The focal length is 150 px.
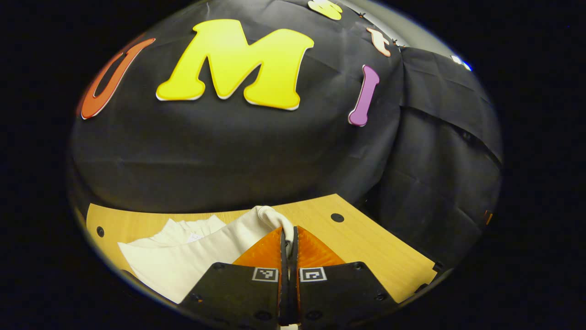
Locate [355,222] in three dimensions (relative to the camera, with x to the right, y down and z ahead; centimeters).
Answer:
(22.3, 21.4, 45.1)

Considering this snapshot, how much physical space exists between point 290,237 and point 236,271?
65 mm

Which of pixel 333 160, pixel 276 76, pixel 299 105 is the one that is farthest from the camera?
pixel 333 160

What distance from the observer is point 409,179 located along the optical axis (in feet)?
1.890

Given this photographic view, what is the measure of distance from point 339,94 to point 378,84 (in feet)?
0.837

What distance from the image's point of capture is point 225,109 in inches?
10.84

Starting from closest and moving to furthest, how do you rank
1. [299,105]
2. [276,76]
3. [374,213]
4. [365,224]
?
[276,76] → [299,105] → [365,224] → [374,213]

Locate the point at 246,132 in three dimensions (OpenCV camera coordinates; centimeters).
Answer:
(-10.7, -9.6, 32.7)

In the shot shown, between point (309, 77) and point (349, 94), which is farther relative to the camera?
point (349, 94)

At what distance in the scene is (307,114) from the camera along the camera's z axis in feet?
1.237

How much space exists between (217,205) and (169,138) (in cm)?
25.3

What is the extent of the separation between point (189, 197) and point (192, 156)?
0.462 feet

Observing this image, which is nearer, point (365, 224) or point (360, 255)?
point (360, 255)

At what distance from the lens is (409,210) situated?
0.568 metres

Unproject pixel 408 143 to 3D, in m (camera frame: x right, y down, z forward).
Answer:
(0.622, -0.152, 0.588)

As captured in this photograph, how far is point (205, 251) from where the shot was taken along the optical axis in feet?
0.620

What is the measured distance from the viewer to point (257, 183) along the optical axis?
1.379 ft

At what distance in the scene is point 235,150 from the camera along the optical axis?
336mm

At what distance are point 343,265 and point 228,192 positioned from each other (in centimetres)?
38.4

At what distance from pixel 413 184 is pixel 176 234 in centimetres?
96.7

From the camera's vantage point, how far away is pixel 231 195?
395mm

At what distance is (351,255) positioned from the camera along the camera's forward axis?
0.303 metres

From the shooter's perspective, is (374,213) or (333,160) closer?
(333,160)
